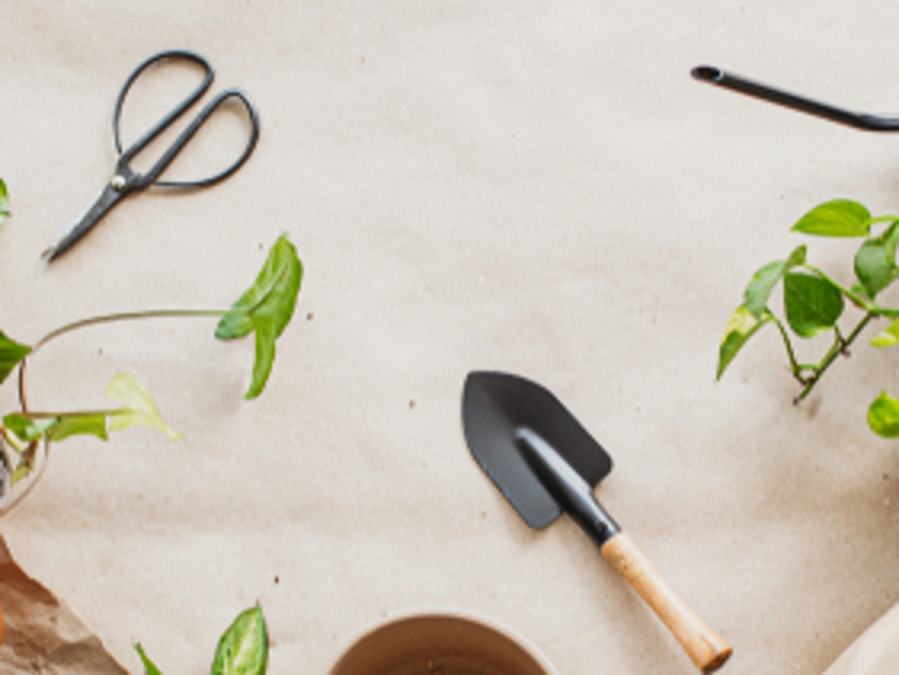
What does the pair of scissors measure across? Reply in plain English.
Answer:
The width across the pair of scissors works out to 3 in.
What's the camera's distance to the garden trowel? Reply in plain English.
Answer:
The garden trowel lies at roughly 34 in from the camera.
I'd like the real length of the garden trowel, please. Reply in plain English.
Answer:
Tip to tip, the garden trowel measures about 10 in.
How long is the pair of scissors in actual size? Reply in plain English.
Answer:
A ruler laid along the pair of scissors would read about 7 in.
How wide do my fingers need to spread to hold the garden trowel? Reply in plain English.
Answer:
To fit around the garden trowel, the fingers should spread 3 in.
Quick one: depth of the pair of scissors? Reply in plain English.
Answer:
The pair of scissors appears at a camera distance of 36 in.
